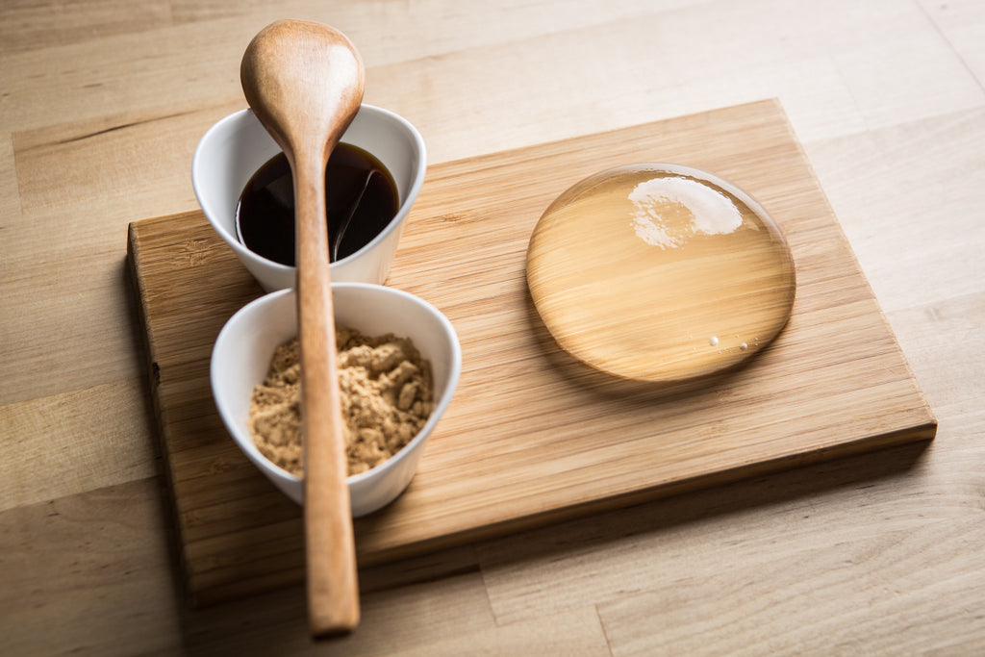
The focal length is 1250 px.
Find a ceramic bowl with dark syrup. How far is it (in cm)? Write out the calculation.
Position in the image: (352, 195)
Opposite edges: (196, 195), (418, 191)
Size in the image = √((418 − 196)² + (195 − 191)²) = 222 px
Physical size ≈ 7.0 cm
Depth = focal length × physical size / size in the image = 1250 × 7.0 / 222 = 39.4 cm
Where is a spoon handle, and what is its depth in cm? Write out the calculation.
Position in the image: (322, 416)
Opposite edges: (302, 153), (334, 633)
Size in the image = √((334 − 302)² + (633 − 153)²) = 481 px
Physical size ≈ 12.5 cm
Depth = focal length × physical size / size in the image = 1250 × 12.5 / 481 = 32.5 cm
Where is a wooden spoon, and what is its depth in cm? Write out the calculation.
Position in the image: (309, 134)
Opposite edges: (298, 21), (333, 631)
Size in the image = √((333 − 298)² + (631 − 21)²) = 611 px
Physical size ≈ 17.5 cm
Depth = focal length × physical size / size in the image = 1250 × 17.5 / 611 = 35.8 cm
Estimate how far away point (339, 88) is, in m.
0.390
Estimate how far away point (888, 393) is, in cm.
39.6
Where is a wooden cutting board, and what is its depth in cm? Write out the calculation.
Position in the image: (519, 372)
Opposite edges: (164, 425), (873, 307)
Size in the image = √((873 − 164)² + (425 − 307)²) = 719 px
Physical size ≈ 22.7 cm
Depth = focal length × physical size / size in the image = 1250 × 22.7 / 719 = 39.5 cm
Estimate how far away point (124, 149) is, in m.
0.470
